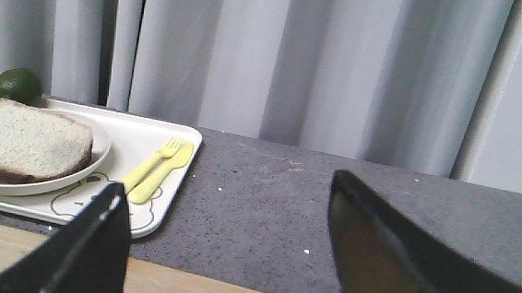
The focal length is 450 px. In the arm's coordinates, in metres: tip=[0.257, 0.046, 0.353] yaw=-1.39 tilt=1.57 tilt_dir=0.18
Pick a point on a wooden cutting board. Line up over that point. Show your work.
Wooden cutting board: pixel (158, 290)
Going straight down, the gripper lands: below the picture
Error right in the picture ≈ -0.039 m
Error up in the picture ≈ 0.203 m
Picture right, in the arm's axes = (cos(yaw), sin(yaw)) = (cos(-1.39), sin(-1.39)) = (0.180, -0.984)
Picture up, in the arm's axes = (-sin(yaw), cos(yaw)) = (0.984, 0.180)
Move = error right * picture right + error up * picture up = -0.039 * (0.180, -0.984) + 0.203 * (0.984, 0.180) = (0.193, 0.075) m
Target = tip + move = (0.257, 0.046) + (0.193, 0.075) = (0.450, 0.121) m
Distance to move = sqrt(0.193^2 + 0.075^2) = 0.207 m
Already lined up (within 0.02 m)? 0.207 >= 0.02, so no
